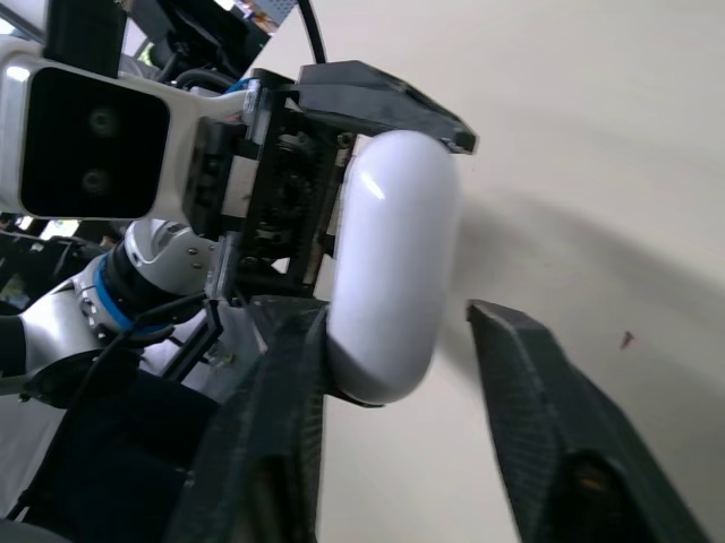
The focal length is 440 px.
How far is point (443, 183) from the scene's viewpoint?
3.04 inches

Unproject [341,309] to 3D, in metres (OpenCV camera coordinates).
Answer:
(-0.004, 0.007, 0.080)

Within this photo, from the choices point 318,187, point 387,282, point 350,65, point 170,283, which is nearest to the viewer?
point 387,282

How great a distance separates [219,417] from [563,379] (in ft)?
0.17

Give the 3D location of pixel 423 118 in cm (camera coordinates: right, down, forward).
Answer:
(1.4, -3.4, 9.8)

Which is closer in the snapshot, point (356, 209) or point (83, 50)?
point (356, 209)

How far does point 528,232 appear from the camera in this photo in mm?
219

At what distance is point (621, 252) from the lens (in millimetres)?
184

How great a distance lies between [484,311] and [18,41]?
15.4 cm

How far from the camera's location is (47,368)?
28.8 centimetres

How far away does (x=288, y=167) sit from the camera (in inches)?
5.92

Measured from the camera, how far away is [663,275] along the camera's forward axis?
0.553 feet

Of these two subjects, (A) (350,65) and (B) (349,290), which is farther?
(A) (350,65)

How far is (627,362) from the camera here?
0.539 feet

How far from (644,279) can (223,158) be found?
16.6 cm

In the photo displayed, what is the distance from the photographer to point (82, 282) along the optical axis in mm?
292

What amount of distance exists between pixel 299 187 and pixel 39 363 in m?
0.26

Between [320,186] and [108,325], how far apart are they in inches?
8.27

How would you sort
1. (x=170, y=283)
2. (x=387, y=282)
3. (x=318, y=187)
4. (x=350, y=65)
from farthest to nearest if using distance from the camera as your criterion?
(x=170, y=283) → (x=318, y=187) → (x=350, y=65) → (x=387, y=282)

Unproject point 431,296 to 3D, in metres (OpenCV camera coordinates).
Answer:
(0.012, 0.004, 0.078)

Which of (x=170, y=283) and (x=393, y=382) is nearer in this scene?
(x=393, y=382)

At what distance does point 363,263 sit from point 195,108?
0.365ft

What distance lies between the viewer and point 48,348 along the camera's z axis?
11.56 inches
